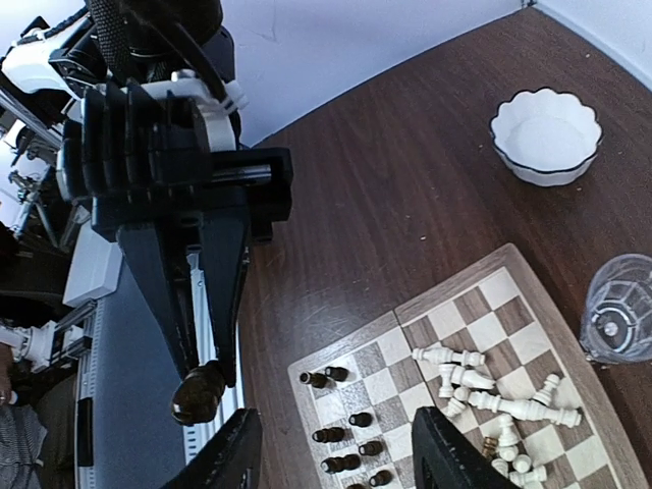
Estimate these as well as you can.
What's the range from the camera to the surface at <586, 357>, in centimetres? Reply in plain English.
Answer: About 23.8 centimetres.
At what distance from the camera does the held knight located at <199, 392> appear, in centimetres? Reply in plain English.
Answer: Close to 10.8 centimetres.
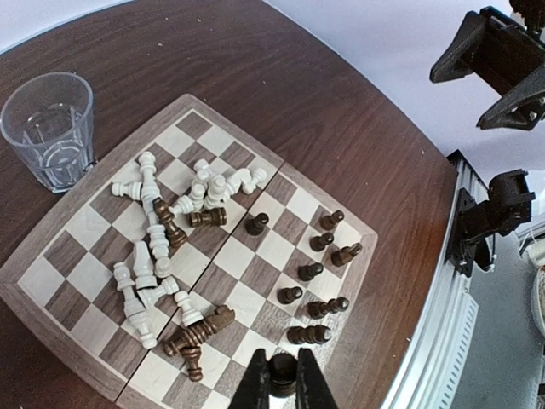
What's the range from the camera to the dark pawn located at <283, 375>, in centimetres? Reply in plain English.
Answer: About 9.2 centimetres.
At what distance from the camera does the surface at <242, 306> appear, in centimetres? Reply in plain English.
Answer: Close to 23.4 centimetres.
